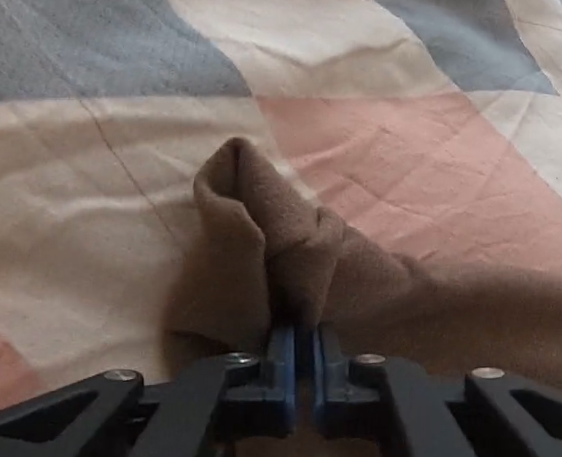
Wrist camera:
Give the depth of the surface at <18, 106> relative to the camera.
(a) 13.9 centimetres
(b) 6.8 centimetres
a

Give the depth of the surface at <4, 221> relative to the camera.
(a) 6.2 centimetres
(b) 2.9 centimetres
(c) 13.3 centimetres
c

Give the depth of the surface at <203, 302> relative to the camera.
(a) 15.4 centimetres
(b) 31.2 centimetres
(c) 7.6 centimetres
a

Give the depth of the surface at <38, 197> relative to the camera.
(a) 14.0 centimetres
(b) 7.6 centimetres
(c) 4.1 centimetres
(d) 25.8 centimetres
a

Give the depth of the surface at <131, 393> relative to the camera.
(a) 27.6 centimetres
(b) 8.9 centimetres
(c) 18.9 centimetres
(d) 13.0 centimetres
b

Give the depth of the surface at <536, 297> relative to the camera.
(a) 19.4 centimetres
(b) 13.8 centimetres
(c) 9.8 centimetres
a

